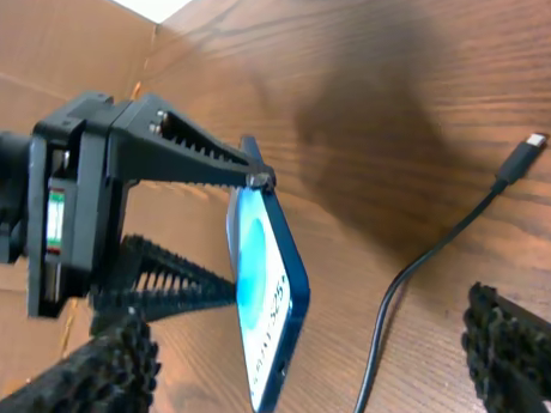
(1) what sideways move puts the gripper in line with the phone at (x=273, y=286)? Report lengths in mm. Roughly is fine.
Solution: left: 8
